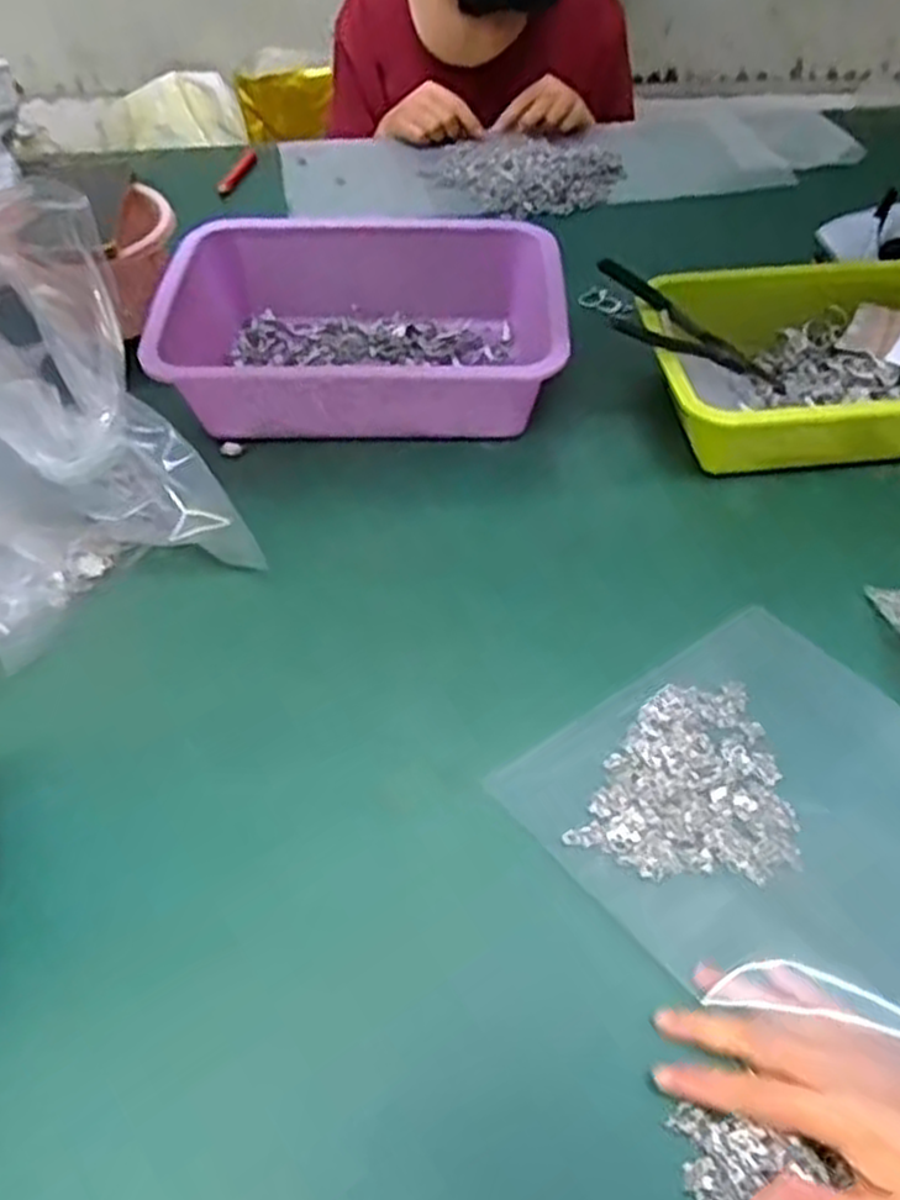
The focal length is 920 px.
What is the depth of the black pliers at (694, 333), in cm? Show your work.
Edges: (600, 259), (782, 393)
Actual size parallel to the image plane ~ 17.4 cm
Apparent size = sqrt((782 - 600)**2 + (393 - 259)**2) = 226 px
Depth = focal length * actual size / apparent size = 920 * 17.4 / 226 = 70.8 cm
